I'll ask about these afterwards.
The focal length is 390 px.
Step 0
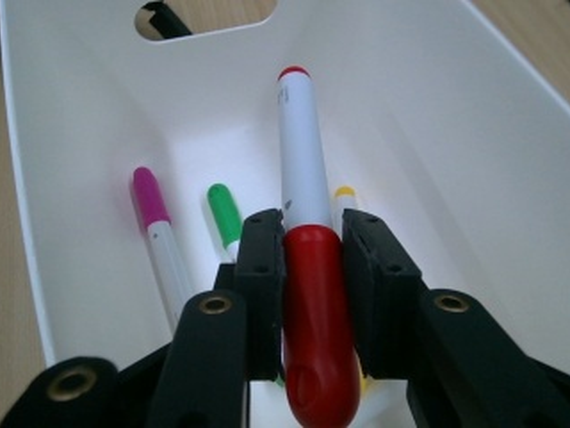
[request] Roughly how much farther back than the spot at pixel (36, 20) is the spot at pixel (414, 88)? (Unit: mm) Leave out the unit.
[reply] 50
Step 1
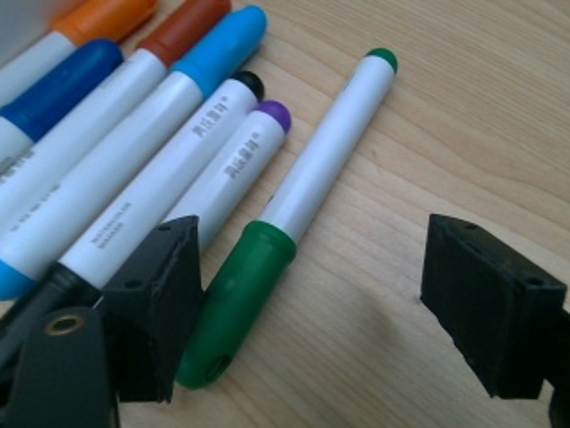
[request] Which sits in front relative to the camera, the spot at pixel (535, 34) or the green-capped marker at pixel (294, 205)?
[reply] green-capped marker at pixel (294, 205)
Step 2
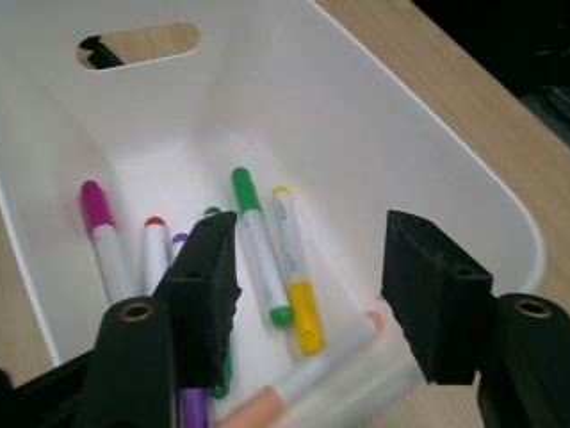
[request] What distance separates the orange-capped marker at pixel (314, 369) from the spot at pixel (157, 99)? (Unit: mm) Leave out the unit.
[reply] 227
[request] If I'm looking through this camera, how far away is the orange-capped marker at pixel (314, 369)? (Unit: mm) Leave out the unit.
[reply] 247
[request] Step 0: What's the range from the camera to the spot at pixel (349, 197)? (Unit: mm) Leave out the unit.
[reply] 274
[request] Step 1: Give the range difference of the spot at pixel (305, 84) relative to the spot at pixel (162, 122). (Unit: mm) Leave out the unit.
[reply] 28
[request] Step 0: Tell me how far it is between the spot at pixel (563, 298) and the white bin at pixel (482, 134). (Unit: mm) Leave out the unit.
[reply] 80
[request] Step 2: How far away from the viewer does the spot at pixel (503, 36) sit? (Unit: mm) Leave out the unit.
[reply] 1479
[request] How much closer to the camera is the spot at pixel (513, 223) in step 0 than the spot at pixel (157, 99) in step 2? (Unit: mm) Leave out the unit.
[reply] 115
